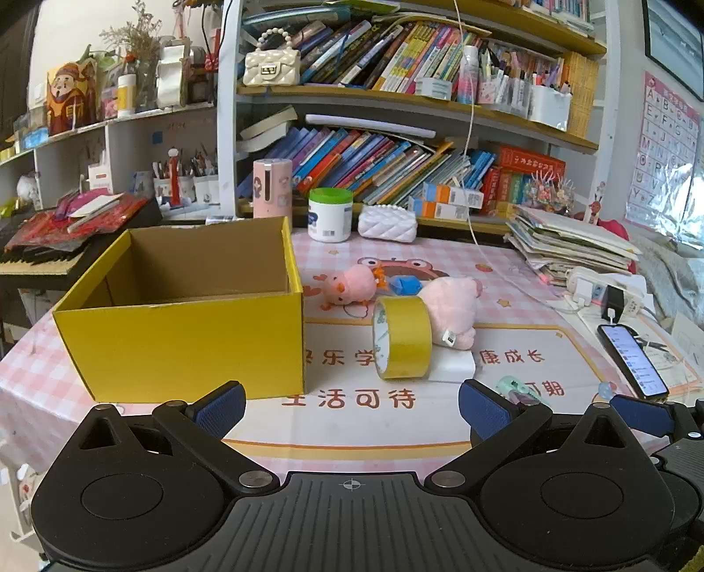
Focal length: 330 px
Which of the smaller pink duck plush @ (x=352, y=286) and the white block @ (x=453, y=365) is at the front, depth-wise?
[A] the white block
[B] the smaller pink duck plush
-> A
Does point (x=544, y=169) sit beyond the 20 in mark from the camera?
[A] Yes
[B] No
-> A
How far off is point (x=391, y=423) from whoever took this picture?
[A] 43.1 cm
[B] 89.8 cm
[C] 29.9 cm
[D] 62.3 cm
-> C
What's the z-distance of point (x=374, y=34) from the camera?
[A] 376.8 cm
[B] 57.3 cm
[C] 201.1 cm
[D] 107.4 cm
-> B
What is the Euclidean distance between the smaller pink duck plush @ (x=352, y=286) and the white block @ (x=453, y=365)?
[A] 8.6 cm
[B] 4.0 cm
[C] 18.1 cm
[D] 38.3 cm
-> C
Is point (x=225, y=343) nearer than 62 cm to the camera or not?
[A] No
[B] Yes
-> B
